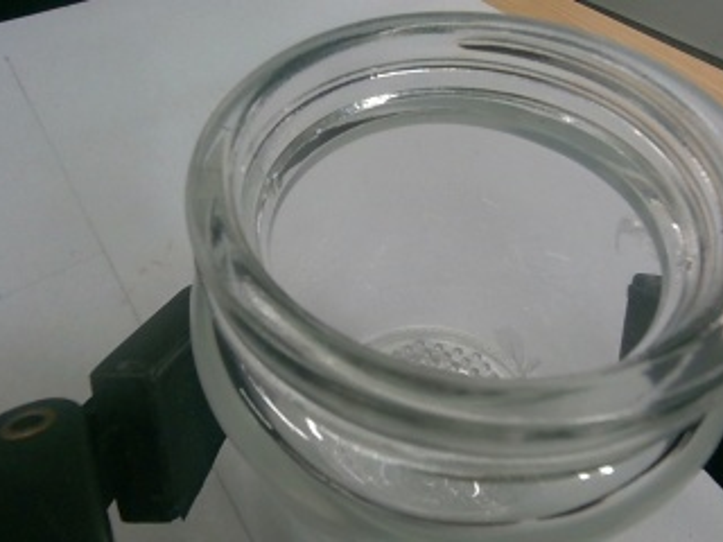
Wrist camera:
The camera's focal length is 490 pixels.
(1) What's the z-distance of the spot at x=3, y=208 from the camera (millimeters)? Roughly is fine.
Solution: approximately 241 millimetres
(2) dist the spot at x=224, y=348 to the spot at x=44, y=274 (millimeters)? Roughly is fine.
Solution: approximately 181 millimetres
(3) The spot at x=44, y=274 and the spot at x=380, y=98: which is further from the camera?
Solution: the spot at x=44, y=274
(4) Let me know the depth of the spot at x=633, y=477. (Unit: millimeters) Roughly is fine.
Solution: approximately 67 millimetres
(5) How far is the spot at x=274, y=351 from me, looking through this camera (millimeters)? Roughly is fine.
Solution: approximately 67 millimetres
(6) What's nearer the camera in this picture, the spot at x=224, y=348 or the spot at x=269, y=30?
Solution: the spot at x=224, y=348
